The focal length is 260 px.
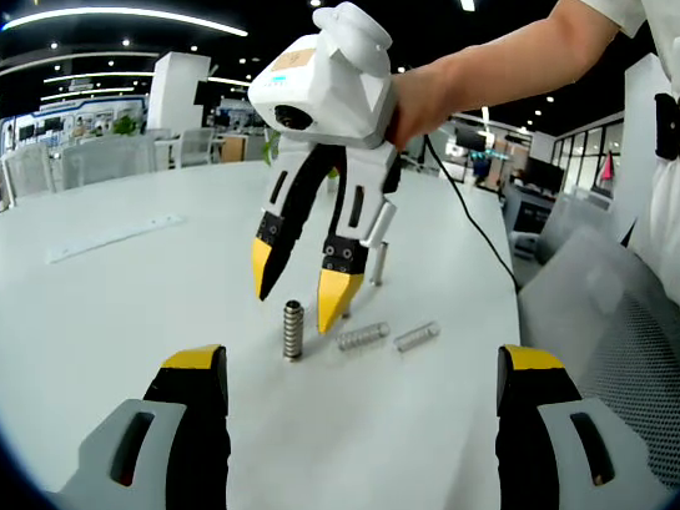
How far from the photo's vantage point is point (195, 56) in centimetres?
384.6

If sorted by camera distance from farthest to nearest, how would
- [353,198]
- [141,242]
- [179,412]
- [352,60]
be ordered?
[141,242]
[353,198]
[352,60]
[179,412]

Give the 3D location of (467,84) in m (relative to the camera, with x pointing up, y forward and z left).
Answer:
(0.138, 0.164, -0.102)

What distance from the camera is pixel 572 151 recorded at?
3.766 meters

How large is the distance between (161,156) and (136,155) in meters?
1.881

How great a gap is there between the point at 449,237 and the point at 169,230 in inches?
22.75

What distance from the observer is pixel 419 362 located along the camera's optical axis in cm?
22.7

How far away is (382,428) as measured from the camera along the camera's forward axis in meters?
0.162

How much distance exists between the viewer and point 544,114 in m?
4.064

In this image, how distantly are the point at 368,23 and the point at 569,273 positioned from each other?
36.5 cm

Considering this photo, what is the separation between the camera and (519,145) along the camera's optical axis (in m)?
4.995

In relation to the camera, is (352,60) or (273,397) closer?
(352,60)

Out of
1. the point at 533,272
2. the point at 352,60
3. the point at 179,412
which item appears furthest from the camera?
the point at 533,272

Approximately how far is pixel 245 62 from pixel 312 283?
6651 mm

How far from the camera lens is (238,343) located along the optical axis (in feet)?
0.719

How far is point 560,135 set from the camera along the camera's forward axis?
4430 millimetres

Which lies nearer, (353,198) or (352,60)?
(352,60)

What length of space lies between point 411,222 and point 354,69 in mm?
541

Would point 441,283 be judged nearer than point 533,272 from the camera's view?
Yes

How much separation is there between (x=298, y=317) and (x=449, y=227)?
1.844 ft

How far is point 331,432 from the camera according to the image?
6.16 inches

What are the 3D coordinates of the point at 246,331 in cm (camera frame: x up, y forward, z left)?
(-7.3, 23.6, 9.0)

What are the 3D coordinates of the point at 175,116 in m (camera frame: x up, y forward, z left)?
(2.770, 4.146, 3.483)
